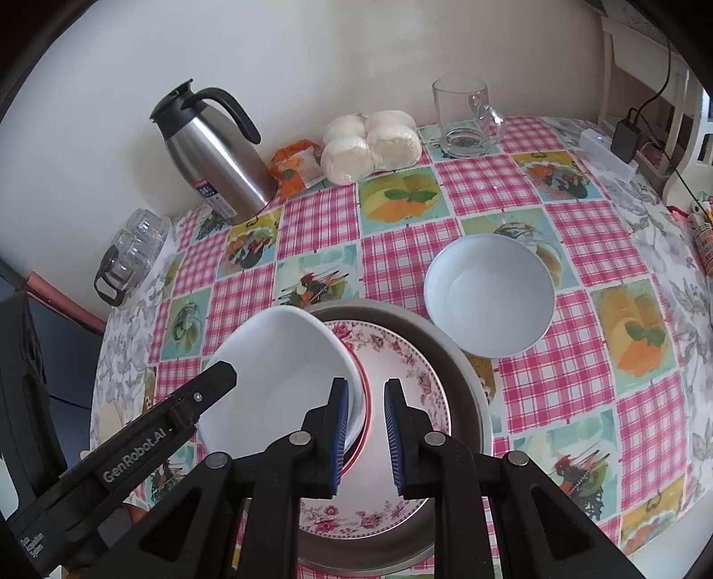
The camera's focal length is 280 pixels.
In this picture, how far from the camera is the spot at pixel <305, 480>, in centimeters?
6.5 centimeters
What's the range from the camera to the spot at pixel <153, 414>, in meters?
0.088 meters
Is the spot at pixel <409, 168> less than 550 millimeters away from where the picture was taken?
yes
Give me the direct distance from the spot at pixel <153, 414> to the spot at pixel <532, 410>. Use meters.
0.272 meters
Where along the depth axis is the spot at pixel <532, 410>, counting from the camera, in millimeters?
201 millimeters
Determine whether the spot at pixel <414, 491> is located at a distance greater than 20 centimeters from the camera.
no
